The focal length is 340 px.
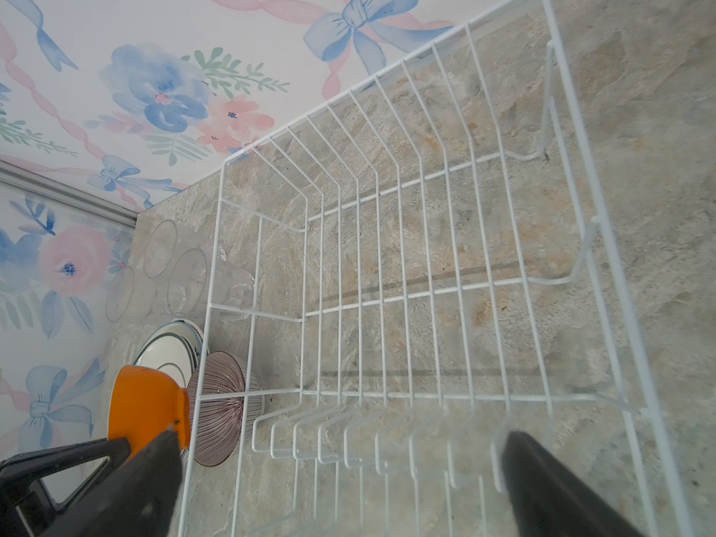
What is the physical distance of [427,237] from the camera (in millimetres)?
346

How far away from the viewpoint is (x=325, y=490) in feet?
1.14

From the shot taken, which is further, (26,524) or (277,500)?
(277,500)

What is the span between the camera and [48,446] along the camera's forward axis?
2.026 feet

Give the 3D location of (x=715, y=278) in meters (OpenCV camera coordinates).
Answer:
(0.233, 0.005, 0.235)

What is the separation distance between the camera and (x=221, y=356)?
0.40 meters

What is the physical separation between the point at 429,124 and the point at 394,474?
337mm

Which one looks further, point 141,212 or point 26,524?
point 141,212

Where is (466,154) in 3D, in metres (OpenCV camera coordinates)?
(0.110, -0.110, 0.352)

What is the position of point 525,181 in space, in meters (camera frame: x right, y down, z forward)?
(0.150, -0.075, 0.314)

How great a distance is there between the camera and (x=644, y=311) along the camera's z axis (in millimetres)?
250

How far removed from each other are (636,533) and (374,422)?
291 millimetres

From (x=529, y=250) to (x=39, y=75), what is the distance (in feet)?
2.13

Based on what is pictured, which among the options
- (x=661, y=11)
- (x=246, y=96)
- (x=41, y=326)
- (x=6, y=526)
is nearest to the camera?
(x=6, y=526)

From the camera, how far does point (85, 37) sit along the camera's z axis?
39.9 cm

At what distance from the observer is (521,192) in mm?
314

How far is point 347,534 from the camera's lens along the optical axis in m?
0.33

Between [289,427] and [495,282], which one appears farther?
[289,427]

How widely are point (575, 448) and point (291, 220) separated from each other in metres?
0.38

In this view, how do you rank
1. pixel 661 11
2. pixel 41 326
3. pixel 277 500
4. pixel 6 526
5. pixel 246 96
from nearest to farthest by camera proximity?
pixel 6 526 → pixel 661 11 → pixel 277 500 → pixel 246 96 → pixel 41 326

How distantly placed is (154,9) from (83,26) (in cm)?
9.6

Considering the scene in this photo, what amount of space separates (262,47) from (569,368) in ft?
1.52

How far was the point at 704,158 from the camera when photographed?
0.825 ft
